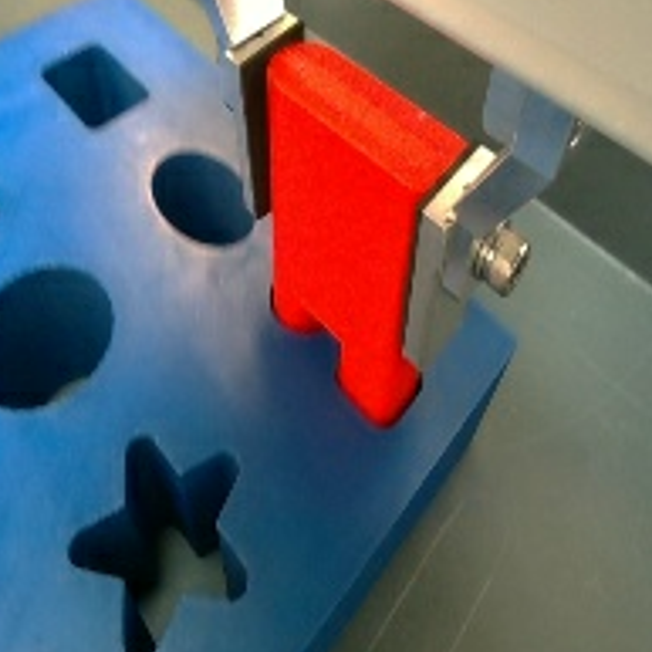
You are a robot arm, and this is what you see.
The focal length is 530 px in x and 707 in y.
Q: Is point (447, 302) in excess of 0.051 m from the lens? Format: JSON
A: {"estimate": true}
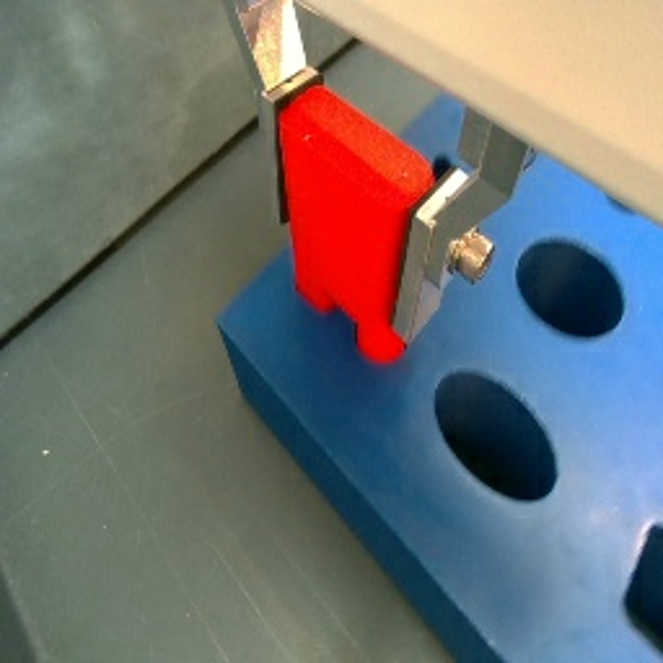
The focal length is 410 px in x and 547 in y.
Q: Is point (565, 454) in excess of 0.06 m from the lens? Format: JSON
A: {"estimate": true}
